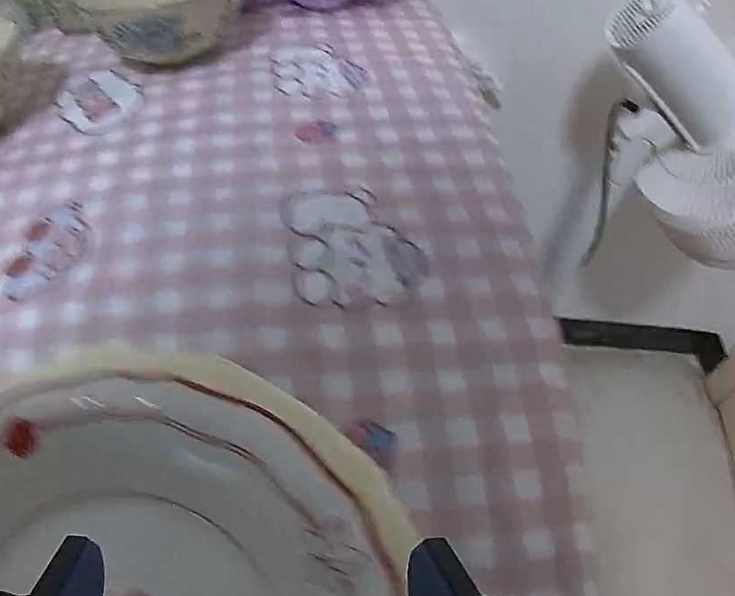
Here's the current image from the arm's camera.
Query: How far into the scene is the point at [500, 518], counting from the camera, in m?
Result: Relative to the camera, the point at [500, 518] sits at a depth of 0.194 meters.
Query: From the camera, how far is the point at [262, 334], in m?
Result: Seen from the camera, the point at [262, 334] lies at a depth of 0.234 meters.
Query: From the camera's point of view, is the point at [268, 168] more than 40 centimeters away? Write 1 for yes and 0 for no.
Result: 0
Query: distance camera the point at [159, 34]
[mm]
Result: The distance between the lens and the point at [159, 34] is 317 millimeters.
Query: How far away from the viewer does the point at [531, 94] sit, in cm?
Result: The point at [531, 94] has a depth from the camera of 64.7 centimeters.
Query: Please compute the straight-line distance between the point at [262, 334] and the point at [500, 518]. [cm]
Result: distance from the point at [262, 334] to the point at [500, 518] is roughly 12.5 centimeters
